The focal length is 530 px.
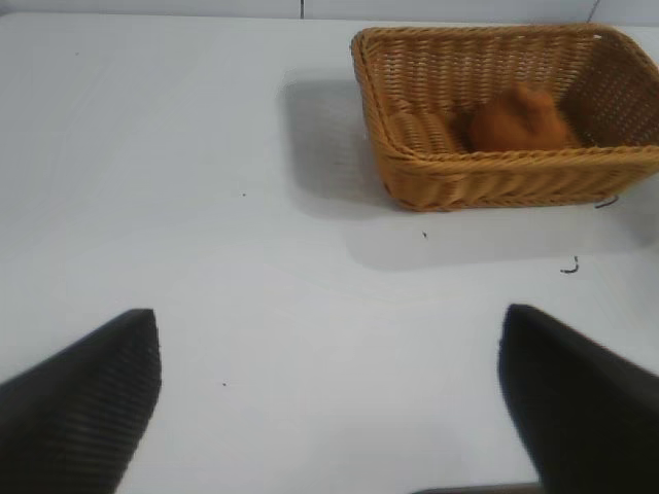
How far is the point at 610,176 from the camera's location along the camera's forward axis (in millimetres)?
454

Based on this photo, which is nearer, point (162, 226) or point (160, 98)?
point (162, 226)

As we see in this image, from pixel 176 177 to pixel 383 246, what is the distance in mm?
199

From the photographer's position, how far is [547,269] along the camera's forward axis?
17.69 inches

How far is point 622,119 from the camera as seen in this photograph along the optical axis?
50.3cm

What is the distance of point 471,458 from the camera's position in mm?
350

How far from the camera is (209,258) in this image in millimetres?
433

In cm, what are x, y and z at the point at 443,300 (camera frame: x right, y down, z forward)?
(8.5, 5.3, 42.3)

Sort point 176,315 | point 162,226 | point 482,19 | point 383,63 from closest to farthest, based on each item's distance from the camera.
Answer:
1. point 176,315
2. point 162,226
3. point 383,63
4. point 482,19

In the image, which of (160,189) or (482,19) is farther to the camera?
(482,19)

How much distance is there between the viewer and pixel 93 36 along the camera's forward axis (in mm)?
615

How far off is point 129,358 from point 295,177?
1.312 ft

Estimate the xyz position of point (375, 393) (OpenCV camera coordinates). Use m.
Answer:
(0.027, 0.112, 0.373)

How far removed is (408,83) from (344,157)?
0.103m

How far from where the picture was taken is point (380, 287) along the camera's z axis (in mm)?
427

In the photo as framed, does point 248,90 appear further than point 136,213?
Yes

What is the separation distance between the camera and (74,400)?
0.088 meters

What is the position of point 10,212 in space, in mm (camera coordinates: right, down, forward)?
(-272, -17, 448)

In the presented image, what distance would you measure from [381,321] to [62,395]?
13.20 inches

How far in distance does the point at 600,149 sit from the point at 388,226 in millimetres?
178

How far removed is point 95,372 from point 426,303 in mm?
347

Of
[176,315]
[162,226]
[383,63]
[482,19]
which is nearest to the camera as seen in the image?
[176,315]

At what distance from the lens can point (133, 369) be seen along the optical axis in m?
0.109
